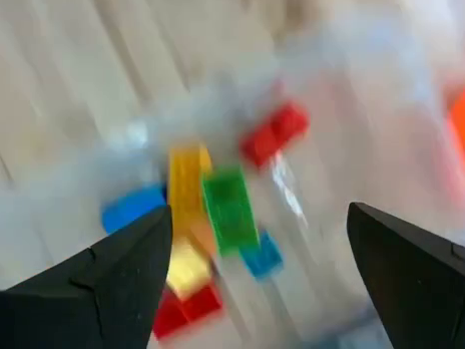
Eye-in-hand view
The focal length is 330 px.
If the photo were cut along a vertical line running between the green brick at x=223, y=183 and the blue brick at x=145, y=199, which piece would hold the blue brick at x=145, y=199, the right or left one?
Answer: left
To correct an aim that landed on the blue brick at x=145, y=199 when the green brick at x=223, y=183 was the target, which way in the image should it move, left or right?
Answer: right
